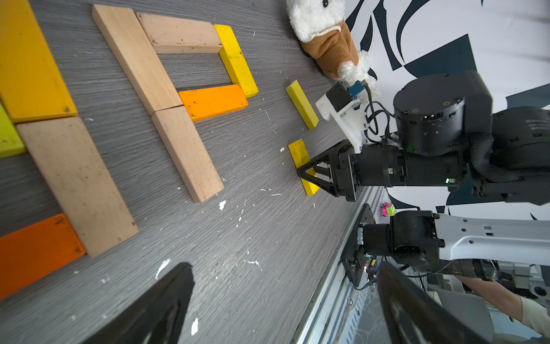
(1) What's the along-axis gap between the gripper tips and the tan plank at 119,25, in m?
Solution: About 0.138 metres.
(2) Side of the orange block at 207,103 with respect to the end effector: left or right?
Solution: Left!
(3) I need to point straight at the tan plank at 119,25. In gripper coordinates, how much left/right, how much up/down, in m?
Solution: Go 0.140 metres left and 0.114 metres up.
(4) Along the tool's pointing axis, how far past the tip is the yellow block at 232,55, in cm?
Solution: About 23.3 centimetres along the axis.
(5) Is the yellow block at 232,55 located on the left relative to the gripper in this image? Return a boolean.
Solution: true
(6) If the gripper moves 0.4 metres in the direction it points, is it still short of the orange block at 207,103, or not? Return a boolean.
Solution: false
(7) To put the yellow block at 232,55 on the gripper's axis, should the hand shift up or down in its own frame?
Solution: Go up.
